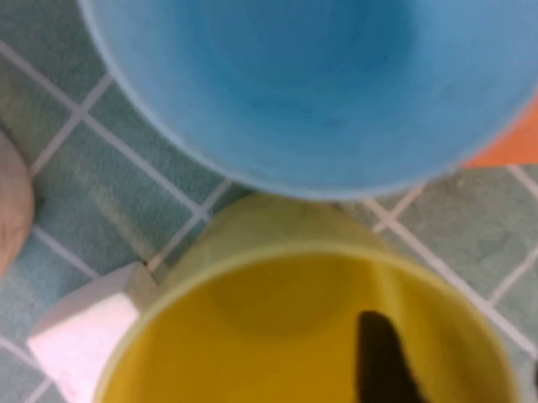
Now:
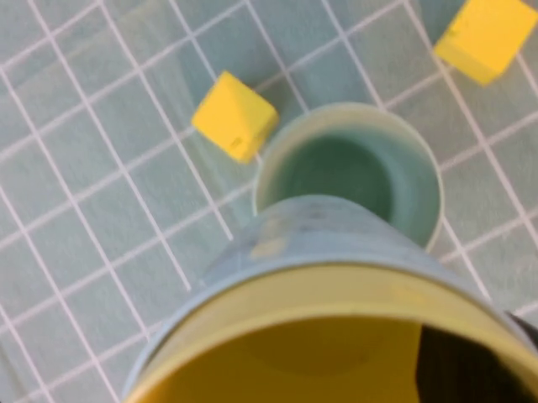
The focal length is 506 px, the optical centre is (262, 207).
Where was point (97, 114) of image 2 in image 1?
out of view
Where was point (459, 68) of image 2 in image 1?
out of view
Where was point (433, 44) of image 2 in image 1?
out of view
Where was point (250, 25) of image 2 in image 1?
out of view
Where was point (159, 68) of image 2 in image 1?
out of view
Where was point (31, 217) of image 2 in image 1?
out of view
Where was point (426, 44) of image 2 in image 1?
out of view
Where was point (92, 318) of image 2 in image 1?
out of view
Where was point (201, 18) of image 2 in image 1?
out of view
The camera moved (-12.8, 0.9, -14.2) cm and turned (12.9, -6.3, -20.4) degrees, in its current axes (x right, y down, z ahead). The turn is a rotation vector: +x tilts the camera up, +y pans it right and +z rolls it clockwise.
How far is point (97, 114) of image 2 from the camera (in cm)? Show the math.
In image 1: out of view, so can't triangulate
Depth by eye ≈ 33.8 cm
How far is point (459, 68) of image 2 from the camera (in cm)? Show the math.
In image 1: out of view, so can't triangulate
Depth by eye ≈ 28.7 cm
